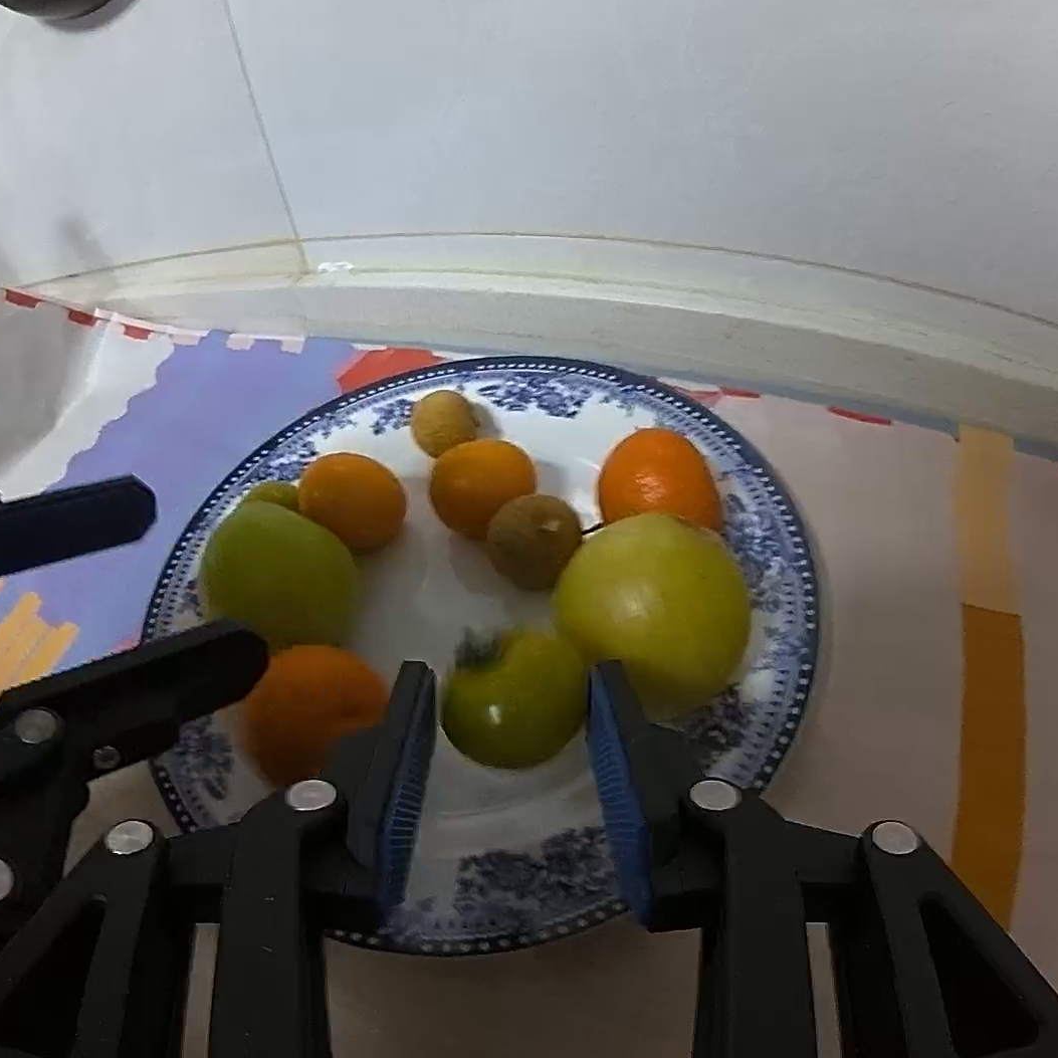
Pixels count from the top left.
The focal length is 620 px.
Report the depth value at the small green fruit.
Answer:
approx. 103 mm
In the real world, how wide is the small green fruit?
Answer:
approx. 26 mm
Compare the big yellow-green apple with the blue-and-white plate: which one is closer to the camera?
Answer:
the big yellow-green apple
